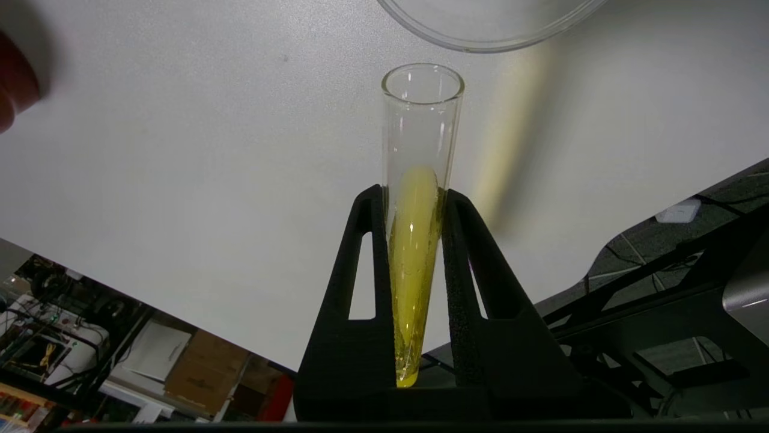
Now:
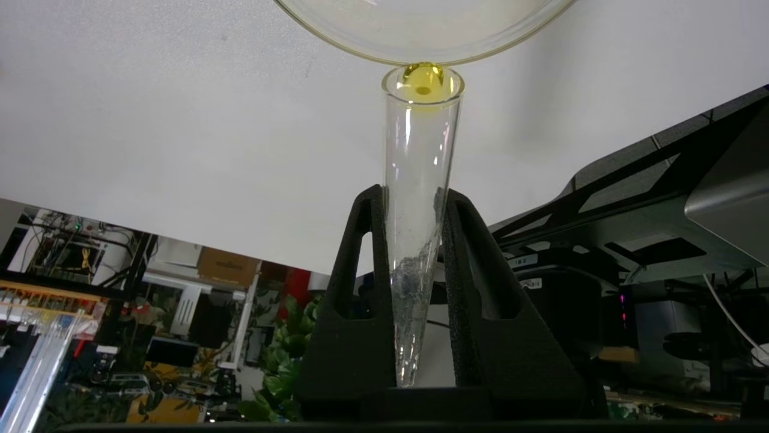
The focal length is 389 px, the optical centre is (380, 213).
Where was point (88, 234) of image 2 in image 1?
[60, 328]
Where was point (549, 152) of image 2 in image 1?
[576, 216]
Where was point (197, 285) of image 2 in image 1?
[159, 405]
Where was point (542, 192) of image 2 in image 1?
[566, 271]
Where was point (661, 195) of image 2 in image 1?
[694, 287]
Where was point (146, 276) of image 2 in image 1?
[106, 386]
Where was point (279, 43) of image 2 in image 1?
[332, 70]
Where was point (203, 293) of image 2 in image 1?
[162, 416]
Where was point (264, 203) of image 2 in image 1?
[270, 266]
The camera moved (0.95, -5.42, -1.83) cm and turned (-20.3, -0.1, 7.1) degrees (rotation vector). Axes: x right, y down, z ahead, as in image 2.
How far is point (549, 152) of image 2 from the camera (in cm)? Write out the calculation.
In image 1: (576, 216)
Lens distortion: small
Without the rotation = (576, 216) rotated by (20.3, 0.1, -7.1) degrees = (581, 46)
Shift in y = 46 - 152 = -106 px
Pixels from centre = 46 - 213 = -167 px
Depth = (focal length * move down - pixels from centre * move ahead) / shift = (389 * (-5.42) - (-167) * (-1.83)) / (-106) = (-2108.38 - 305.61) / (-106) = -2413.99 / (-106) = 22.8 cm
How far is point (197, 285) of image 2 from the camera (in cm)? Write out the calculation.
In image 1: (159, 405)
Lens distortion: small
Without the rotation = (159, 405) rotated by (20.3, 0.1, -7.1) degrees = (198, 276)
Shift in y = 276 - 285 = -9 px, too small to triangulate
Depth by eye ~ 267.1 cm
